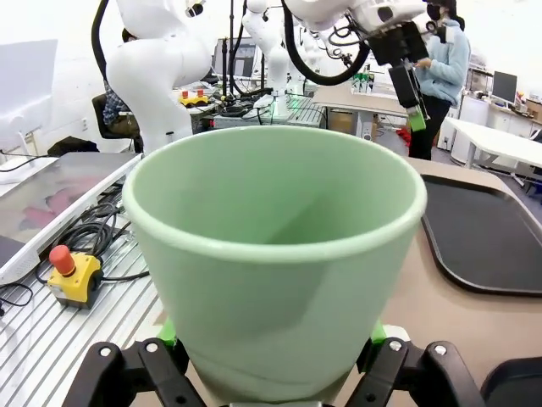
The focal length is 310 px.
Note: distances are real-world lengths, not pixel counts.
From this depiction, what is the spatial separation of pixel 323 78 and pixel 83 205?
61.4cm

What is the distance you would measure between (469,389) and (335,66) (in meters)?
3.872

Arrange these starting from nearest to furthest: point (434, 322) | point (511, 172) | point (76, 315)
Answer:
point (434, 322) < point (76, 315) < point (511, 172)

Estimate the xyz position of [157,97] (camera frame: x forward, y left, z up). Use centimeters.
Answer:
(50.6, 21.1, 20.8)

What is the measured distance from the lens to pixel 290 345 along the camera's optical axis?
6.7 cm

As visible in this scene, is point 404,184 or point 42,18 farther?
point 42,18

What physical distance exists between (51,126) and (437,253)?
295.1 centimetres

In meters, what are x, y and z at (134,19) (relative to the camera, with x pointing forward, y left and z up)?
(0.476, 0.274, 0.379)

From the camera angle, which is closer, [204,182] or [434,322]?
[204,182]

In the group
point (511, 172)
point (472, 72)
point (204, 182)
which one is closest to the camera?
point (204, 182)

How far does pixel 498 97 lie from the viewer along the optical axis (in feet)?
9.317

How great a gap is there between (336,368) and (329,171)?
0.235ft

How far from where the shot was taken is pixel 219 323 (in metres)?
0.065

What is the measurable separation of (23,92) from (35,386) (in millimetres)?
1003

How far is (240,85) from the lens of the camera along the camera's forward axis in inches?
92.52

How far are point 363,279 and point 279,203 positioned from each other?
0.073m

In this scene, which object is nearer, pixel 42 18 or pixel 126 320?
pixel 126 320

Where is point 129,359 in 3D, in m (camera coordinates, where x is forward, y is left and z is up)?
(0.087, 0.048, -0.050)

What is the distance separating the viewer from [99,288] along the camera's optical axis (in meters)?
0.478

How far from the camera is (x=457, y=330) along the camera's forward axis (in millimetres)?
260

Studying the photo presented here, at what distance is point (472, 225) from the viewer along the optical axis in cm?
43.4

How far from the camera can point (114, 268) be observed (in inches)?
20.84

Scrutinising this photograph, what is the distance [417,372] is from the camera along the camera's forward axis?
0.084m
